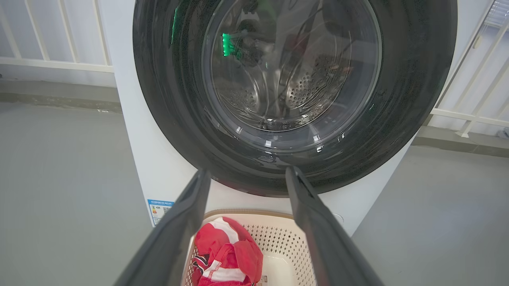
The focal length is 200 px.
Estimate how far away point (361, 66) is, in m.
0.32
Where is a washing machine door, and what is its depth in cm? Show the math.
Position in the image: (405, 79)
Endpoints: (144, 98), (437, 98)
Apparent span = 437 - 144 = 293 px
Physical span ≈ 44.5 cm
Distance from the camera = focal length * physical span / apparent span = 200 * 44.5 / 293 = 30.4 cm
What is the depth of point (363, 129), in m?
0.34
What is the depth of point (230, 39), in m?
0.31
